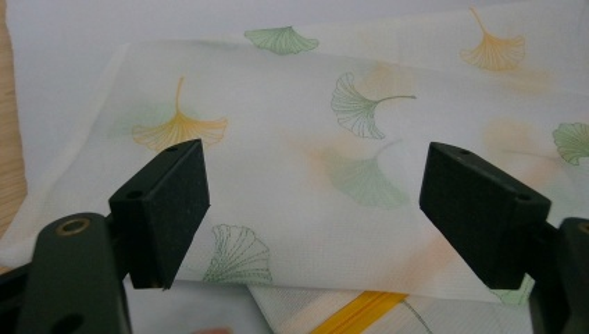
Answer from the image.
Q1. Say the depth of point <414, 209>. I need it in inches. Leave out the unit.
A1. 6.4

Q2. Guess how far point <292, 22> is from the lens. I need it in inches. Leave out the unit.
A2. 11.1

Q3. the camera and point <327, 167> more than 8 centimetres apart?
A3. yes

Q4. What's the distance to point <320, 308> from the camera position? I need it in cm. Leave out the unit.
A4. 12.9

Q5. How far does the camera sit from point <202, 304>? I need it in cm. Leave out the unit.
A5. 13.0

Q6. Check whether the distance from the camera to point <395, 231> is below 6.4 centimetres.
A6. no

